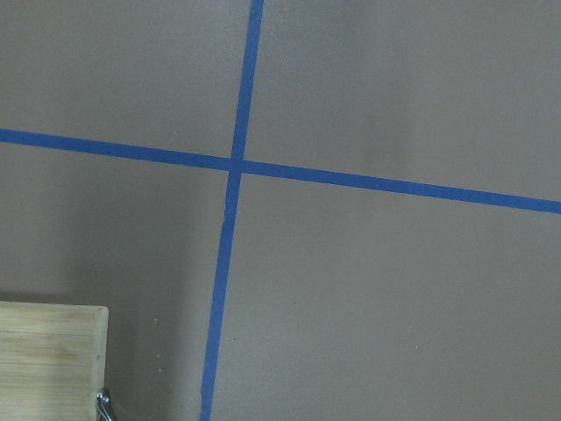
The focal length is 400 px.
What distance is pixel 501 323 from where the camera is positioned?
0.344 m

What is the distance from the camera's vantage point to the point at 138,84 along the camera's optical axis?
1.041ft

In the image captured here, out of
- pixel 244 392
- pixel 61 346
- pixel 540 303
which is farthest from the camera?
pixel 540 303

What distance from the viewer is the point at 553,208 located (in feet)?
1.139

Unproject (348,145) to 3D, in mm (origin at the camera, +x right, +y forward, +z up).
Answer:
(56, 332, 52)

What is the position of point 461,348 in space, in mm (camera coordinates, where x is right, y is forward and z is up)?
(153, 341, -118)

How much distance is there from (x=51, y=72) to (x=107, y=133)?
63mm

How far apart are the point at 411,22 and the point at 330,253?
0.203 meters

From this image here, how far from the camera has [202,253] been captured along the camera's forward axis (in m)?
0.322

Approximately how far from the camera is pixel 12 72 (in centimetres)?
30.9

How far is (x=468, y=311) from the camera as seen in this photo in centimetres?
34.1

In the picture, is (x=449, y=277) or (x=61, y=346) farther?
(x=449, y=277)

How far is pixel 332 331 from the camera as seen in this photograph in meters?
0.331

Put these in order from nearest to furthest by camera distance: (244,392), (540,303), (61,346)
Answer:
1. (61,346)
2. (244,392)
3. (540,303)

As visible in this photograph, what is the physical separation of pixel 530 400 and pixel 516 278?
106 mm

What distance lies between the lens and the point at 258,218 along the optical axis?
0.326 meters

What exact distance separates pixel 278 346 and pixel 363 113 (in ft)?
0.663

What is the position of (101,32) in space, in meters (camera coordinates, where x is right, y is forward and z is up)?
(-0.140, 0.315, 0.138)

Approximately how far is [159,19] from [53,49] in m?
0.084

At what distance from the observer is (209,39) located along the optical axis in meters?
0.322

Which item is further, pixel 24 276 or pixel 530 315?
pixel 530 315

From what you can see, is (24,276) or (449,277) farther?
(449,277)

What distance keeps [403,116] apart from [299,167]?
0.319ft
